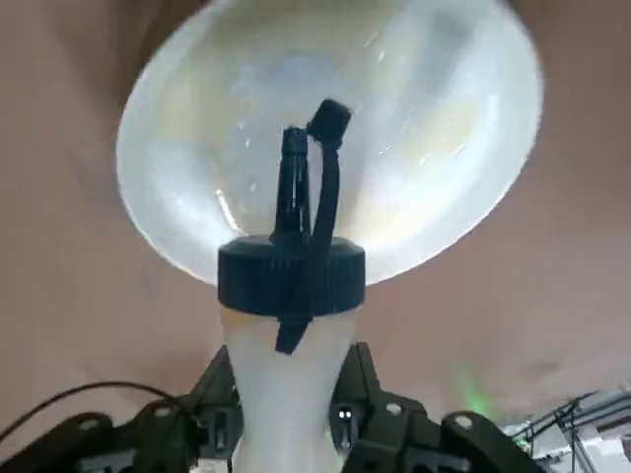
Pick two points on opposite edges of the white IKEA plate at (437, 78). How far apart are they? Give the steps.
True size ≈ 17.3 cm
Edge pixels: (117, 141), (533, 141)
Apparent size = 533 - 117 = 416 px
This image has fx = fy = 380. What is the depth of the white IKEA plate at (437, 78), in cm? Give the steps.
Distance = focal length × true size / apparent size = 380 × 17.3 / 416 = 15.8 cm
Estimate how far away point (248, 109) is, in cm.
15.2
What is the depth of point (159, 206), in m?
0.17
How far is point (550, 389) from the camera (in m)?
0.81
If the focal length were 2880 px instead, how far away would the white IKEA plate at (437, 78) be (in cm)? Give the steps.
Distance = focal length × true size / apparent size = 2880 × 17.3 / 416 = 119.8 cm
